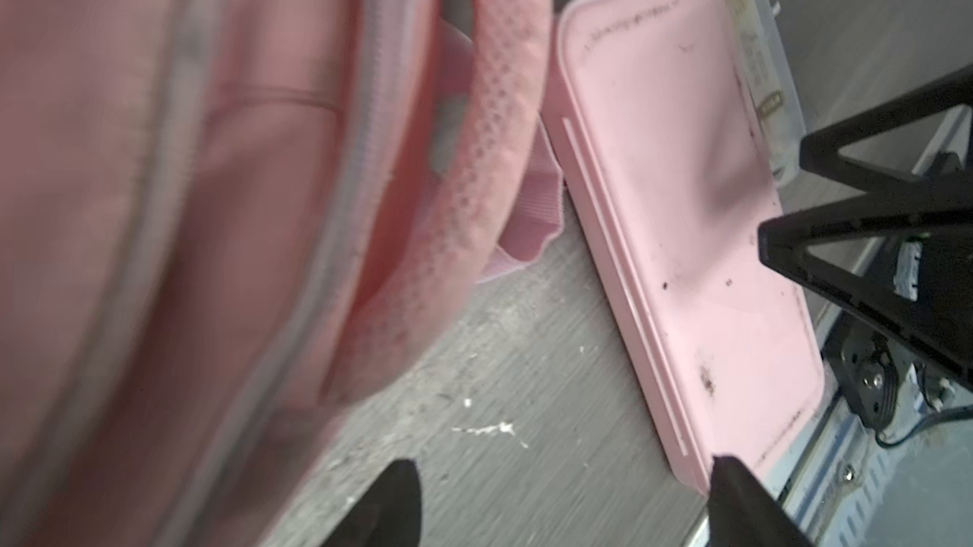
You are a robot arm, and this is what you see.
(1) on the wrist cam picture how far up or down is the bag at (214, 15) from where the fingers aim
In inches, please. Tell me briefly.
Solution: Looks like 3.1 in up.
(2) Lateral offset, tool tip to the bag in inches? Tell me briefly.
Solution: Just about 2.4 in left.
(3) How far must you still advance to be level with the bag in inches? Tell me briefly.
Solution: 1.4 in along the approach axis.
